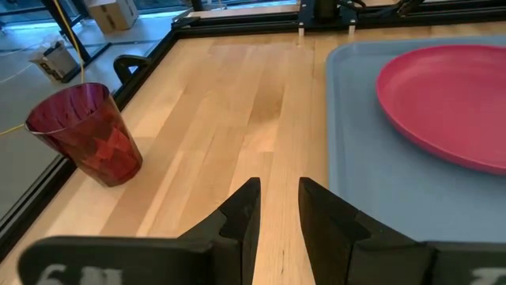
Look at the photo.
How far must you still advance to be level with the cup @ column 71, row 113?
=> ~219 millimeters
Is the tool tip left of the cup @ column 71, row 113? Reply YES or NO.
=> NO
